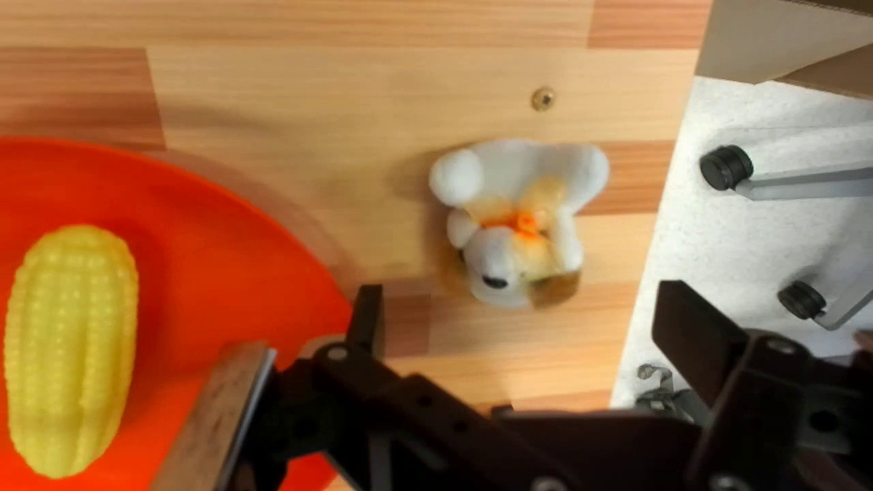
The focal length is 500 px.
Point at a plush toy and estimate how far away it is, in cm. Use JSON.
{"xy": [516, 185], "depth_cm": 16.5}
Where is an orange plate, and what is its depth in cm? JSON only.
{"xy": [237, 287], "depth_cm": 17.1}
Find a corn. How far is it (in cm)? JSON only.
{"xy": [71, 314], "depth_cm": 14.1}
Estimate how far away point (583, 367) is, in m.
0.22
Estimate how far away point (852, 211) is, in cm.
95.0
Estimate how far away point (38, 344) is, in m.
0.14
